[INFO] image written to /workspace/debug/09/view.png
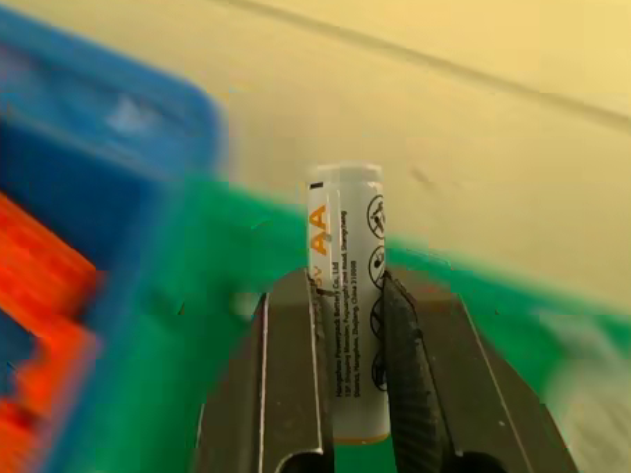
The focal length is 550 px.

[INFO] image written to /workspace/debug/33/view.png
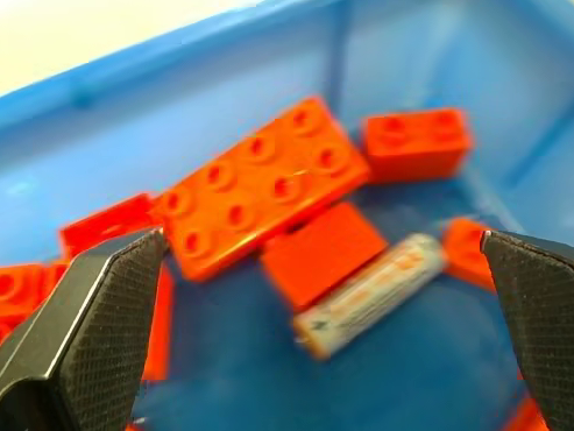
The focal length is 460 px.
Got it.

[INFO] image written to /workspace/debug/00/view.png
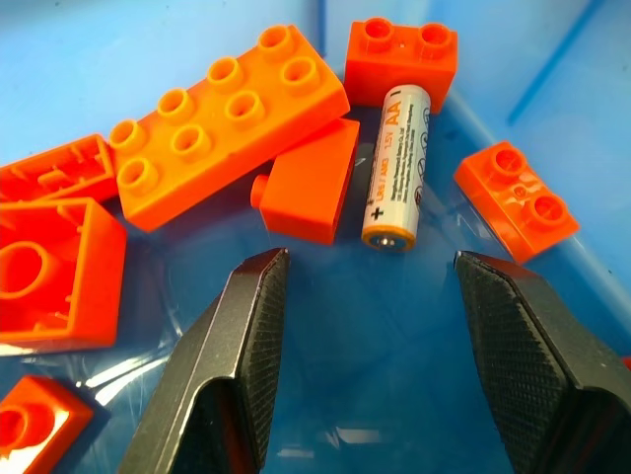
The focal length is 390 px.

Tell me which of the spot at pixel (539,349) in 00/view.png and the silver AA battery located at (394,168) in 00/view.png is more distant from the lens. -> the silver AA battery located at (394,168) in 00/view.png
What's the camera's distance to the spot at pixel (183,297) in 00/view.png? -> 106 millimetres
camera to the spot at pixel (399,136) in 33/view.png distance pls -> 148 millimetres
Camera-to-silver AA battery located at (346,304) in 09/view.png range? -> 89 millimetres
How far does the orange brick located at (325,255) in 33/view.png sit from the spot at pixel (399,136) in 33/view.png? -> 45 millimetres
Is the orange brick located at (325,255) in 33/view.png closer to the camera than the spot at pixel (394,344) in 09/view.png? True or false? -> false
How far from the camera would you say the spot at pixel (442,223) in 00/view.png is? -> 115 millimetres
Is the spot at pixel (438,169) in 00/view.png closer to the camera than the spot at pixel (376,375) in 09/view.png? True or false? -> false
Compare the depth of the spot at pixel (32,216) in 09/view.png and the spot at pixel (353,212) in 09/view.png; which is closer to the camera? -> the spot at pixel (353,212) in 09/view.png
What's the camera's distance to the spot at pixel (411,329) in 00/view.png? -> 102 millimetres
